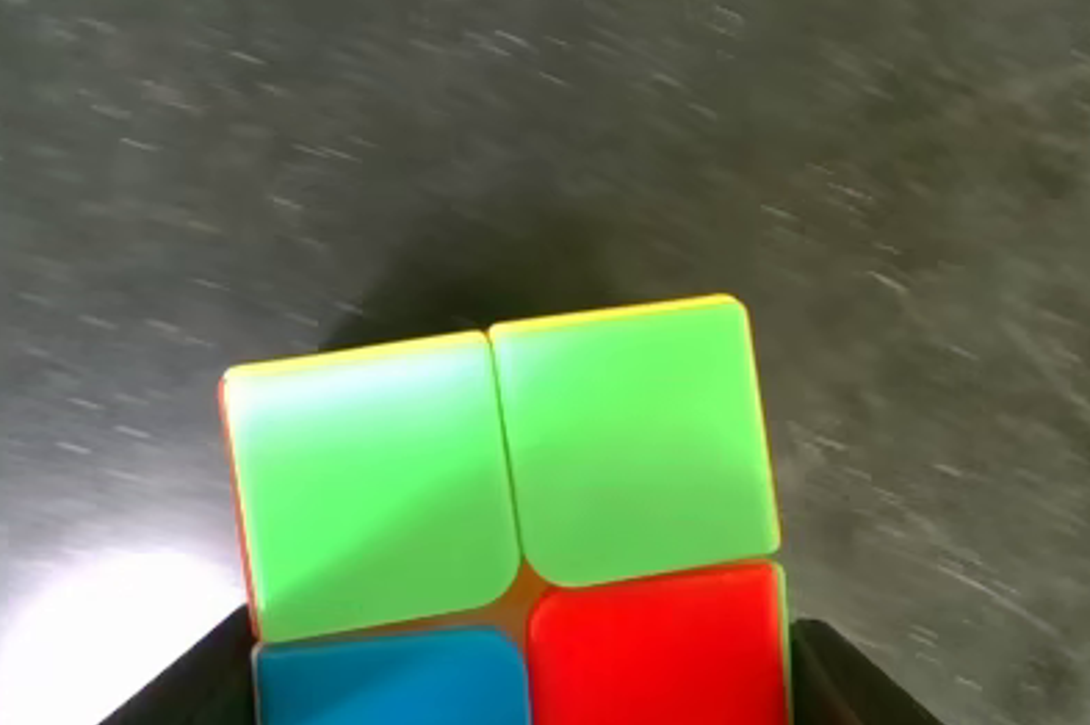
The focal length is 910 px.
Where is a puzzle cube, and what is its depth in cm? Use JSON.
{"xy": [507, 568], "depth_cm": 9.0}
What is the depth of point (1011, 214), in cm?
14.5
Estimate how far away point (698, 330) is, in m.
0.093
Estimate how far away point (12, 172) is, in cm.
12.9
